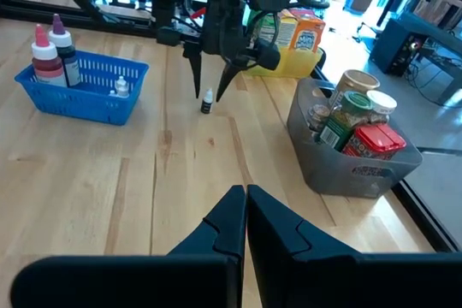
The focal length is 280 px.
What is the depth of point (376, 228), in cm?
36.8
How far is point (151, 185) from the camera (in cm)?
35.1
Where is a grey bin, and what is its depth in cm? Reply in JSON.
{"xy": [333, 170], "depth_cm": 36.2}
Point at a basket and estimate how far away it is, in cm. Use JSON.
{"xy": [84, 101], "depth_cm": 38.3}
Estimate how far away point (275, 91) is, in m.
0.595
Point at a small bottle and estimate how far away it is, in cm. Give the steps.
Position in the image: (46, 60)
Opposite edges: (31, 60), (56, 54)
Span in pixels = √((56 − 31)² + (60 − 54)²) = 26 px
Physical span ≈ 3.2 cm
Depth = focal length × physical span ÷ span in pixels = 280 × 3.2 ÷ 26 = 34.5 cm
